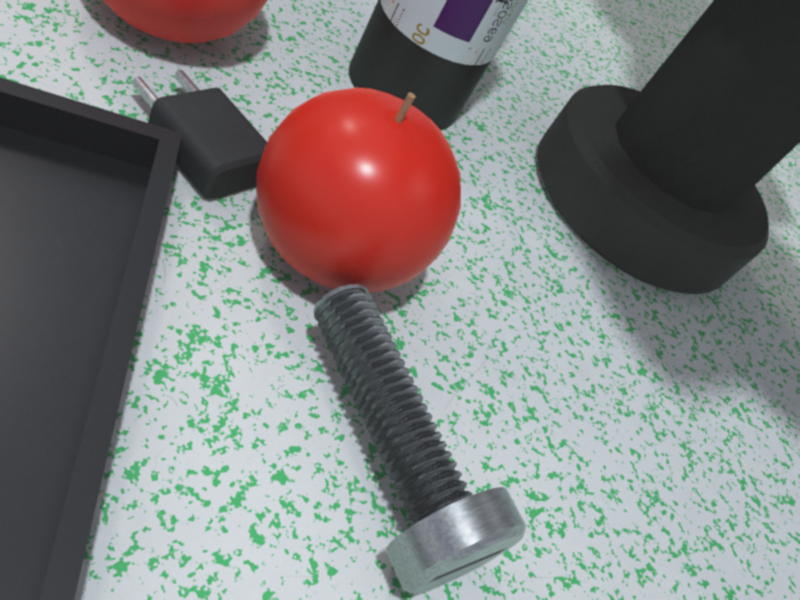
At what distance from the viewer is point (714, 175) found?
339mm

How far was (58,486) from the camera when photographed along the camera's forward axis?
0.614 ft

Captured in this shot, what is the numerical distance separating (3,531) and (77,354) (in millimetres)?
53

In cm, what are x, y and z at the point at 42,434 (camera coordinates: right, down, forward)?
(-9.3, 3.5, 19.3)

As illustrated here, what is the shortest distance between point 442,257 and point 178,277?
0.364 ft

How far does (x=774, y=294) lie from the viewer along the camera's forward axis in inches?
16.09

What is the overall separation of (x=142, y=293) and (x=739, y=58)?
0.832 feet

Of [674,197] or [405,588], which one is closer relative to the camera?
[405,588]

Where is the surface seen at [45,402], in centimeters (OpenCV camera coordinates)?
(-9.4, 2.7, 19.9)

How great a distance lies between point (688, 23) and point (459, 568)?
575mm

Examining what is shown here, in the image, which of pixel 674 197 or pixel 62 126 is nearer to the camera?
pixel 62 126

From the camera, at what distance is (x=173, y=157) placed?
254mm

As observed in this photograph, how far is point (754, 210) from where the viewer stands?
14.97 inches

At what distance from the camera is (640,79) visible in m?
0.51

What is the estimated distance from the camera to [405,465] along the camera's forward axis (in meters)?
0.21

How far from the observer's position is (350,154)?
226 millimetres

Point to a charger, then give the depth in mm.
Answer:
(208, 136), 268 mm

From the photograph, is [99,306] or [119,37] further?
[119,37]
